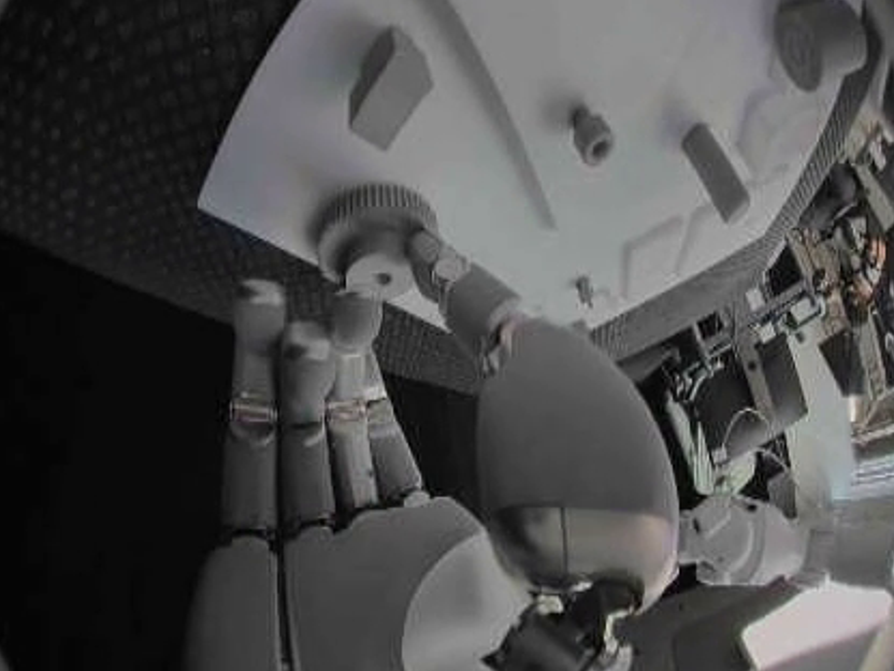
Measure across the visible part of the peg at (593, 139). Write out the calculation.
Real size ≈ 1.7 cm
Edge pixels: (576, 110), (605, 158)
Apparent size = √((605 - 576)² + (158 - 110)²) = 56 px
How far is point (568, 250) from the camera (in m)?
0.183
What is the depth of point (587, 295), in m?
0.216
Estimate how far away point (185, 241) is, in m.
0.112
